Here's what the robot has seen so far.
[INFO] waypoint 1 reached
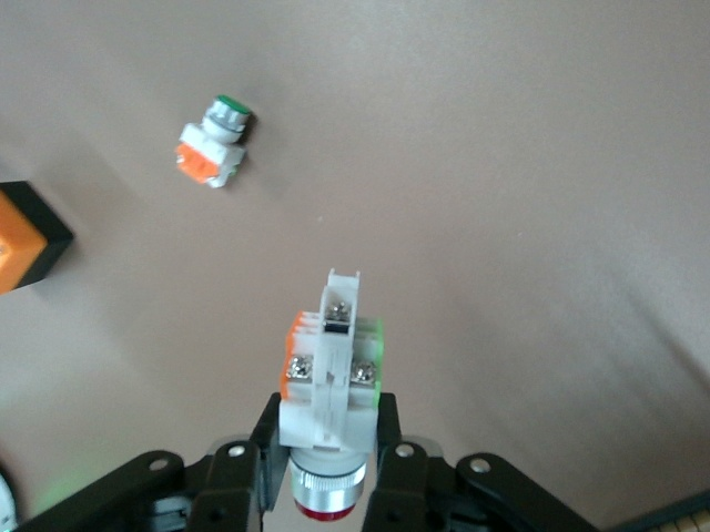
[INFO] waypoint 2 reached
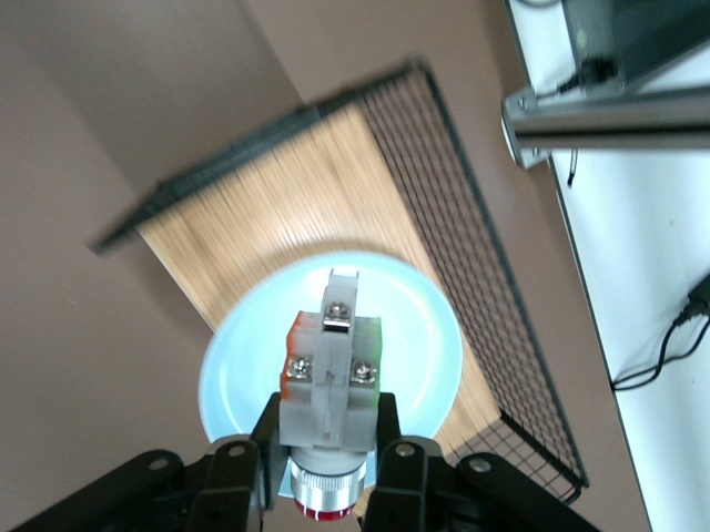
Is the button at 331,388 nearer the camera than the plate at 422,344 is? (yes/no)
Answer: yes
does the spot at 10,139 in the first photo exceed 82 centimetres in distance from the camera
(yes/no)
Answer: no
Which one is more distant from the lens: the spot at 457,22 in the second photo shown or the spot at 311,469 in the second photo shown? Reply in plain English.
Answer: That would be the spot at 457,22 in the second photo shown.
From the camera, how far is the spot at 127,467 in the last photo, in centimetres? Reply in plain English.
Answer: The depth is 11 centimetres.
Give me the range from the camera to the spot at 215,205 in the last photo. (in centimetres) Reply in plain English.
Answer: I'd say 26 centimetres.
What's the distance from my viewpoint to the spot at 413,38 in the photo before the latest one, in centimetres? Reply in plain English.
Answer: About 29 centimetres from the camera.
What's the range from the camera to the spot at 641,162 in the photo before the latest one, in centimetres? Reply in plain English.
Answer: Close to 28 centimetres.
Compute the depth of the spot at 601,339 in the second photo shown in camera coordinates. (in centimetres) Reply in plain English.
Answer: I'd estimate 63 centimetres.
